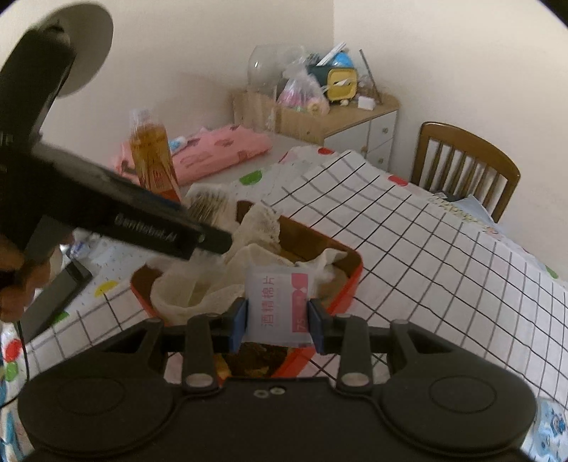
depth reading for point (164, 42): 19.6 inches
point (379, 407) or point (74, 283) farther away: point (74, 283)
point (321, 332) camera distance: 3.7 inches
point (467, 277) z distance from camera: 12.1 inches
